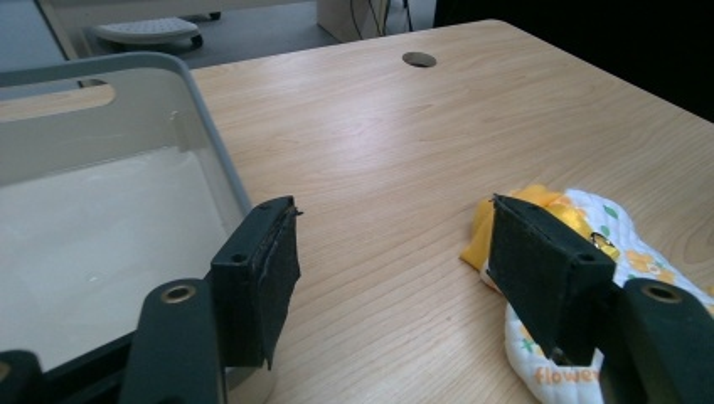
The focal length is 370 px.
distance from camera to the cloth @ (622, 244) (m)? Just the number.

0.242

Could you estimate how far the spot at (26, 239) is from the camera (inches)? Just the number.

10.2

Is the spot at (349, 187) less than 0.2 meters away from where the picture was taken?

no

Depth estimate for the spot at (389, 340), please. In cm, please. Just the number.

23.0

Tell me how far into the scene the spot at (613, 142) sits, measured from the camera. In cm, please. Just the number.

40.8

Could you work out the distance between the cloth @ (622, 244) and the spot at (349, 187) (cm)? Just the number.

20.5

